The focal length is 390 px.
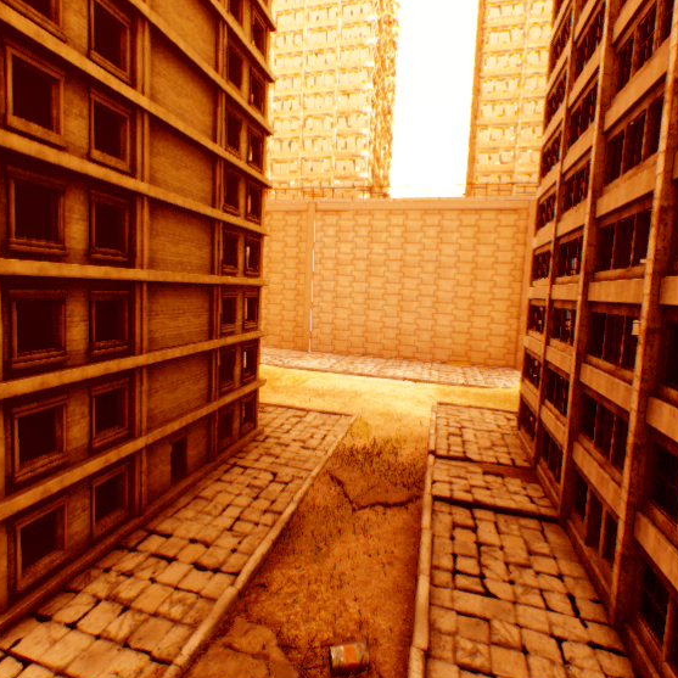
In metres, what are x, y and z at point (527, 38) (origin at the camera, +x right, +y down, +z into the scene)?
(23.72, -37.95, 47.42)

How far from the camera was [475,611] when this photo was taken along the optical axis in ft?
37.1

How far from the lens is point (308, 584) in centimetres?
1249

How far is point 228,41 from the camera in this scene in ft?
58.8

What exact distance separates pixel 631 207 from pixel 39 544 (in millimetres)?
21718

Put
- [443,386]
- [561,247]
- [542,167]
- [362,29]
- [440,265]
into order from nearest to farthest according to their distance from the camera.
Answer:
[561,247] < [542,167] < [443,386] < [440,265] < [362,29]

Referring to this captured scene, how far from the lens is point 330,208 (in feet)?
153

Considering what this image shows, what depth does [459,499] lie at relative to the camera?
55.3 ft

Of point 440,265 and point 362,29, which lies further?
point 362,29

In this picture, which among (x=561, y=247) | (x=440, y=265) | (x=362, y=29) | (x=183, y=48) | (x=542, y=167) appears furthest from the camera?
(x=362, y=29)

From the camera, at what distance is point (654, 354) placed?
9.96 m

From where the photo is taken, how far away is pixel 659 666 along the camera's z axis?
9347 mm

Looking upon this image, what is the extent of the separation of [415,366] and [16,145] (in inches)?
1486

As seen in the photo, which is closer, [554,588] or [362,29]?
[554,588]

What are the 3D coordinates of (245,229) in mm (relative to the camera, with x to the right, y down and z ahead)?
(-5159, -6067, 21032)

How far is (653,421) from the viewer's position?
975 centimetres

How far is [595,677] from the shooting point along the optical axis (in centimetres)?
960

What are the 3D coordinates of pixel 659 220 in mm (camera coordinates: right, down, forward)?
(7903, -2945, 9580)

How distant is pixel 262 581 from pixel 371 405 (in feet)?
61.0

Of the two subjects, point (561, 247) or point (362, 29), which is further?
point (362, 29)

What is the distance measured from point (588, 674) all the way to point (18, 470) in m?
15.2

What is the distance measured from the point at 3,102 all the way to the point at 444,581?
17.9m

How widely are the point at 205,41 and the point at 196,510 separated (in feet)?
65.9
